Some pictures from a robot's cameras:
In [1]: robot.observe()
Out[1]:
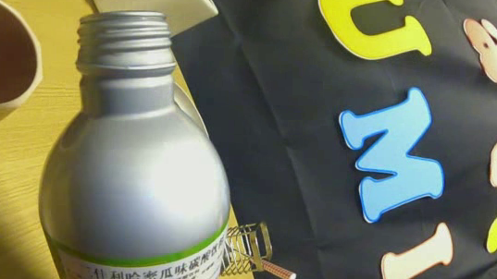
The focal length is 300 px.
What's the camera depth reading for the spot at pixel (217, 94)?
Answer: It's roughly 78.5 centimeters from the lens.
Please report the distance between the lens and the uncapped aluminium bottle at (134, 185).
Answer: The depth is 6.9 centimeters.
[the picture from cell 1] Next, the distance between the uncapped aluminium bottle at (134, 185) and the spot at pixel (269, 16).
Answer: Estimated: 81.6 centimeters.
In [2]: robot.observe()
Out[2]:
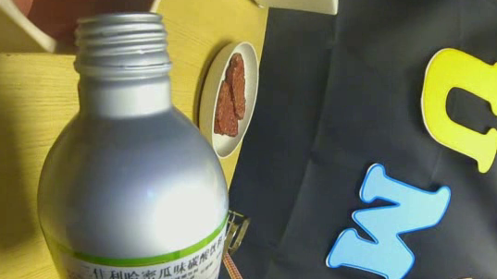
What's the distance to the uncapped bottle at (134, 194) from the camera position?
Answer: 6.9 centimeters.
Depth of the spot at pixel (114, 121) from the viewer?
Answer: It's 7.4 centimeters away.
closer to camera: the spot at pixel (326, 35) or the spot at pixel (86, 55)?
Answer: Closer: the spot at pixel (86, 55)
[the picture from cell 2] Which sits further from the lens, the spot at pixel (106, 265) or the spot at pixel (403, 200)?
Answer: The spot at pixel (403, 200), by depth.
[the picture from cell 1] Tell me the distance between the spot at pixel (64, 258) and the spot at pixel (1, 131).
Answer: That's roughly 19.6 centimeters.
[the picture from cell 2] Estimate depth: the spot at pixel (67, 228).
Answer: Approximately 6.7 centimeters.
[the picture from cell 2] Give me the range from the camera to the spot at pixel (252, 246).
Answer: Estimated at 78.3 centimeters.
